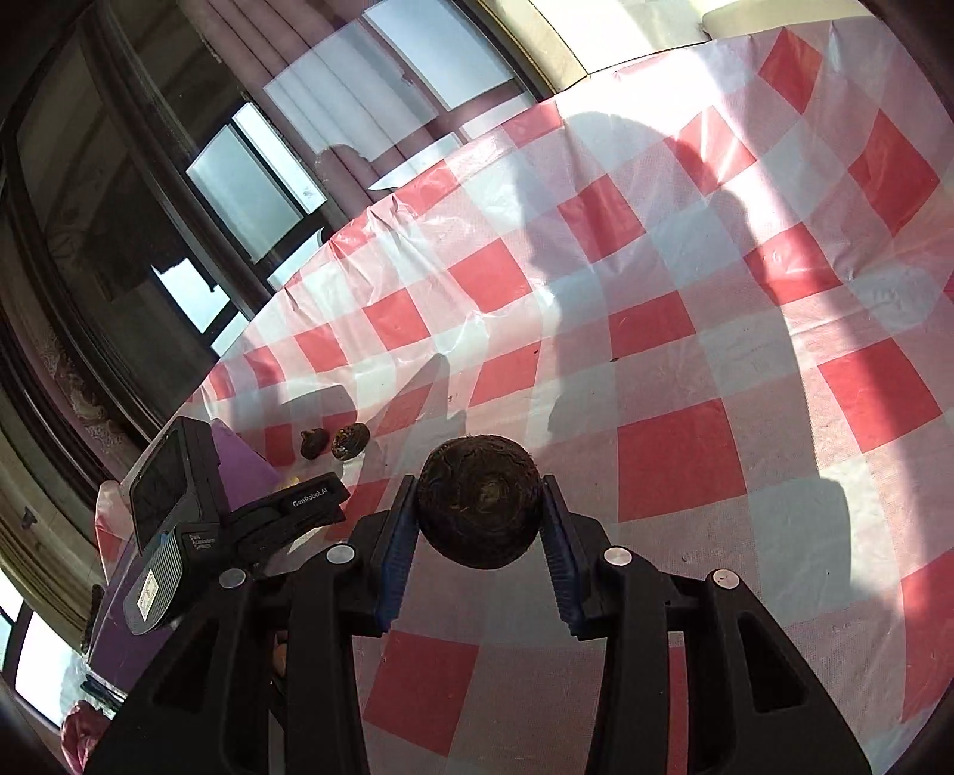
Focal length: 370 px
1. Does the round dark fruit located at x=478, y=499 measure less than 80 mm from side to side?
Yes
2. For the log: distance between the checked worktop located at x=674, y=357 and the purple box located at x=241, y=462?
370 mm
